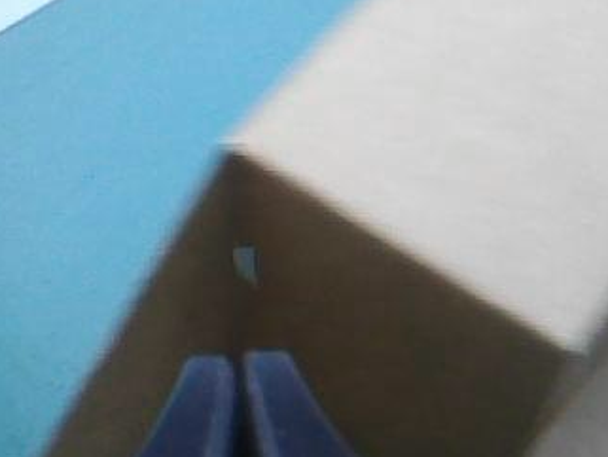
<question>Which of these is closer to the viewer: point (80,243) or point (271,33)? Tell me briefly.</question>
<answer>I'd say point (80,243).</answer>
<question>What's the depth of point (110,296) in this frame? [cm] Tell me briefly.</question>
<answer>Roughly 49.3 centimetres.</answer>
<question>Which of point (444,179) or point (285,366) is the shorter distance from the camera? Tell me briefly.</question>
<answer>Going with point (285,366).</answer>
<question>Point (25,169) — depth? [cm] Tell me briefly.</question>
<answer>Maybe 53.9 centimetres.</answer>
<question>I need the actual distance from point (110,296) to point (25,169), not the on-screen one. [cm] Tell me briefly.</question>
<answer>Best guess: 10.4 centimetres.</answer>
